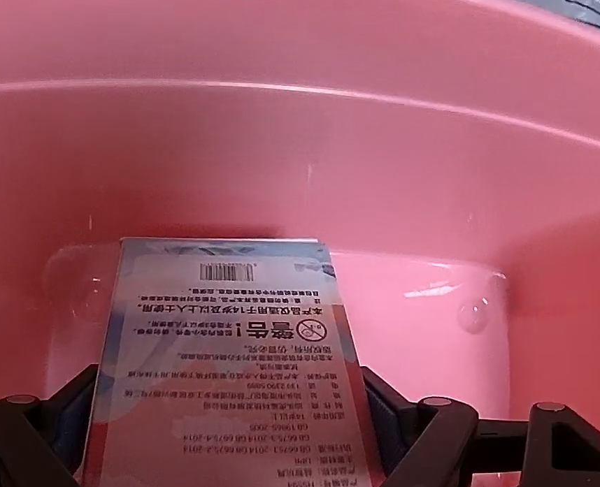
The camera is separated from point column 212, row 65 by 10.9cm.
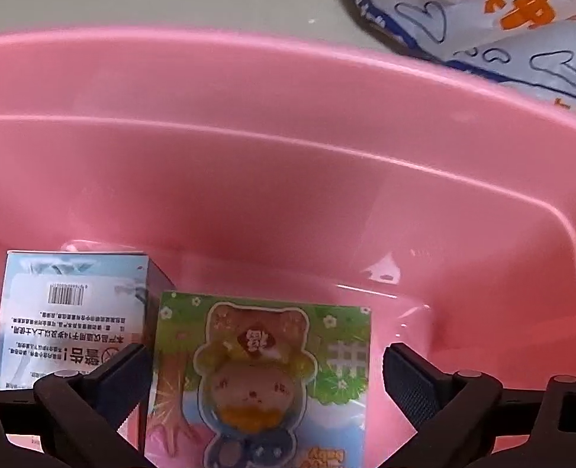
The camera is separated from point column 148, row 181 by 16.3cm.
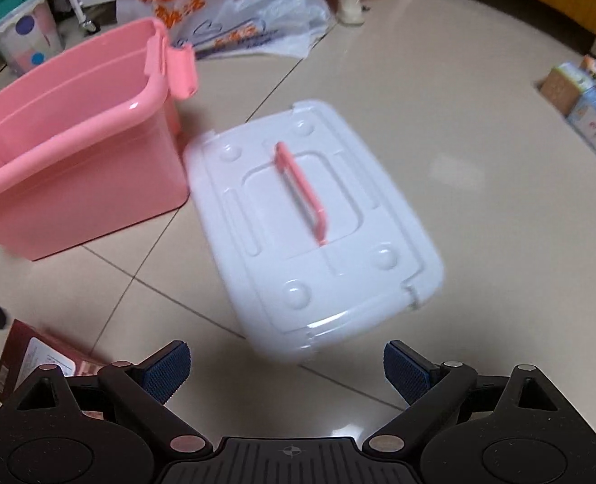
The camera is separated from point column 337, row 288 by 28.8cm.
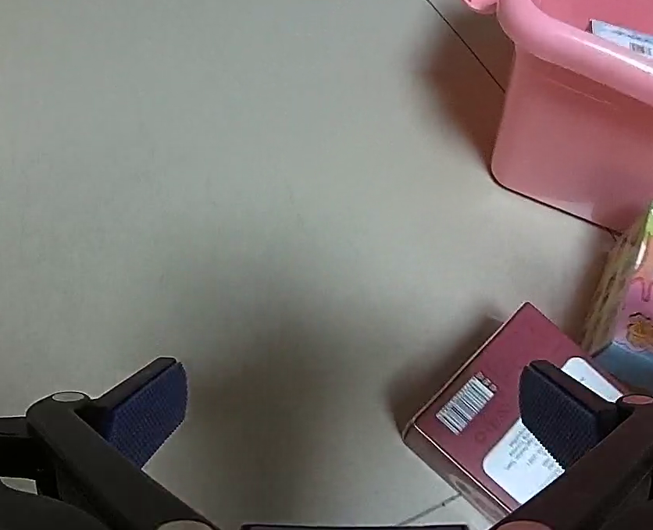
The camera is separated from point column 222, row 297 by 34.9cm.
